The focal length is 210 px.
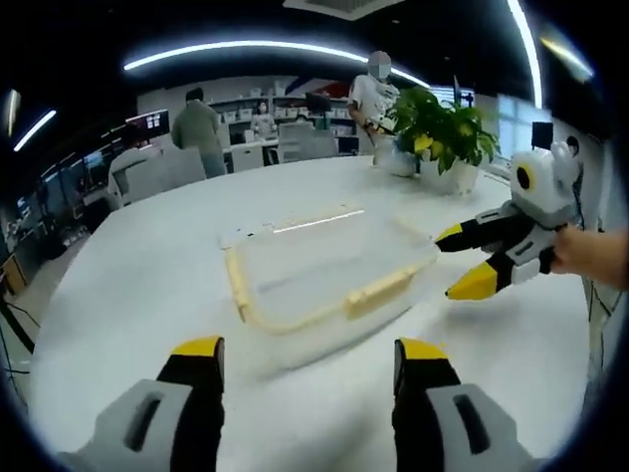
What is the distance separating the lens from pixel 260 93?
4.30 metres

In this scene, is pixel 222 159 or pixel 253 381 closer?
pixel 253 381

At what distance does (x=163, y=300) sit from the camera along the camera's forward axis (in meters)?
0.21

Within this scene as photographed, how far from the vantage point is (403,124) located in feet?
1.72

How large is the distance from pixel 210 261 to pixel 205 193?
0.41 m

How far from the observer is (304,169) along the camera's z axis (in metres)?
0.81

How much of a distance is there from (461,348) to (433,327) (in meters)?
0.04

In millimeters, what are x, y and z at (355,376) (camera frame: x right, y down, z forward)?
(34, 114, 141)

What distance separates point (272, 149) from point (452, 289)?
2876 millimetres

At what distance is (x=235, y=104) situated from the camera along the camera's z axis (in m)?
4.08

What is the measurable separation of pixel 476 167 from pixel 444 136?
0.14m

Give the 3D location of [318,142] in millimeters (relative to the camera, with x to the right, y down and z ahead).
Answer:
(60, -1169, 2459)

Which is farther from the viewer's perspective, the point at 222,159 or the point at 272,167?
the point at 222,159

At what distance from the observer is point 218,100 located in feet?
12.55

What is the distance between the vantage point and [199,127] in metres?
1.75

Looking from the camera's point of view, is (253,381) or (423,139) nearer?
(253,381)

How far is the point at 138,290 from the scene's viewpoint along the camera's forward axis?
8.66 inches
